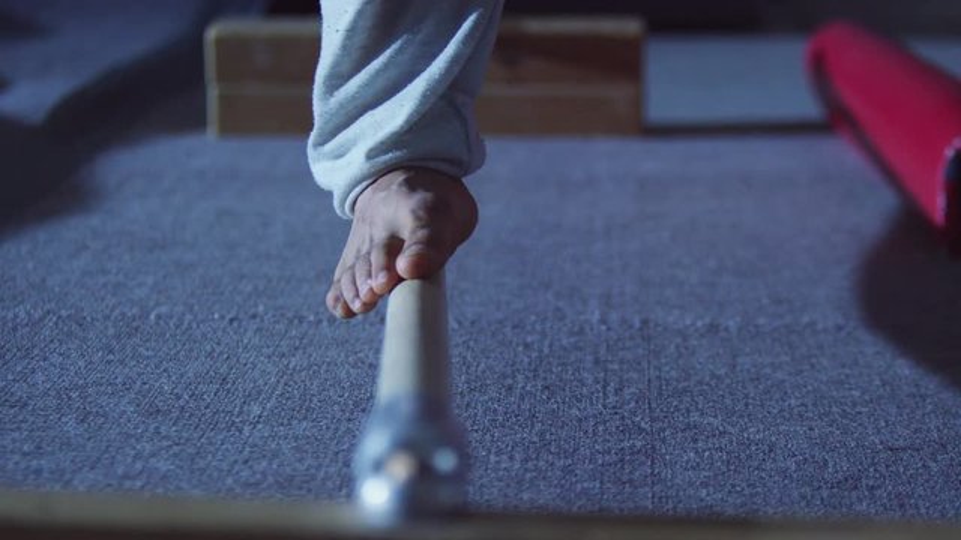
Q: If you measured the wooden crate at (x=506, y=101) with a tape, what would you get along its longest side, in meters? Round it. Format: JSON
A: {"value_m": 0.5}
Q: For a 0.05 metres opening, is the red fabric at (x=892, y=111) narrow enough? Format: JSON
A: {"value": false}
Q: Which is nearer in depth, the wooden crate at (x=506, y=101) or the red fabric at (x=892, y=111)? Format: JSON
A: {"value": "red fabric"}
